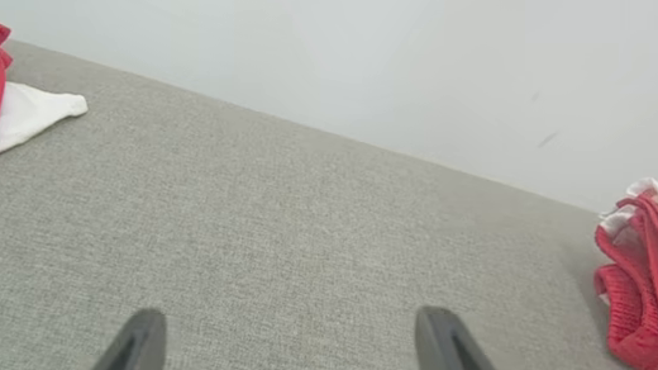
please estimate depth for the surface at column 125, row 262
25.3 centimetres

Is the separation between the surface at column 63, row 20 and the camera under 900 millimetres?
yes

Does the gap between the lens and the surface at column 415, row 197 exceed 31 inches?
no

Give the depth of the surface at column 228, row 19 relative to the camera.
59.9 centimetres

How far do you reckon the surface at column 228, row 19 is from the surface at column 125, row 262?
39.0 centimetres

